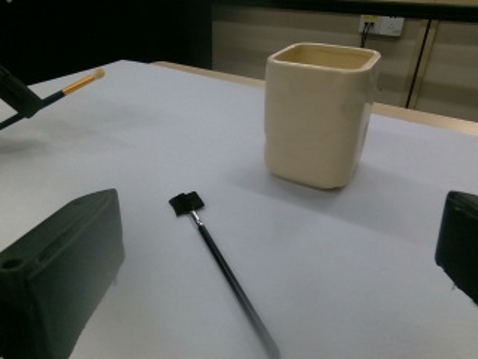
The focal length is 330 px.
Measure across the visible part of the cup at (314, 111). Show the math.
Actual size ≈ 13.2 cm
Opposite edges: (304, 184), (325, 45)
Size in the image = sqrt((325 - 304)^2 + (184 - 45)^2) = 141 px
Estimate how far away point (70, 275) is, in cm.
6.5
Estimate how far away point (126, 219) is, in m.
0.266
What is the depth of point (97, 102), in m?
0.491
